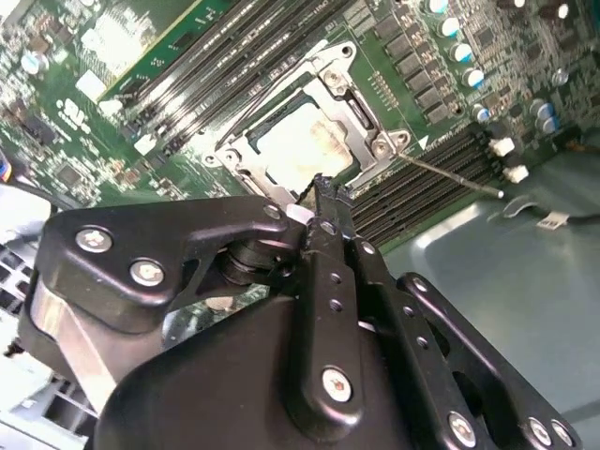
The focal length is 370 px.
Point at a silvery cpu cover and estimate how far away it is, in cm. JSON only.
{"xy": [349, 93], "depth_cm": 19.3}
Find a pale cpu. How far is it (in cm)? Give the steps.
Pixel: (297, 141)
Edges: (270, 174), (338, 126)
Apparent size = sqrt((338 - 270)^2 + (174 - 126)^2) = 83 px
True size: about 4.6 cm
Depth = focal length * true size / apparent size = 370 * 4.6 / 83 = 20.5 cm
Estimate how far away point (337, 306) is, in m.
0.083
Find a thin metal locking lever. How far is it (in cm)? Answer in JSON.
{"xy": [457, 176], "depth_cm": 21.8}
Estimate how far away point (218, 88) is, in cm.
19.2
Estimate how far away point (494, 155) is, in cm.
20.3
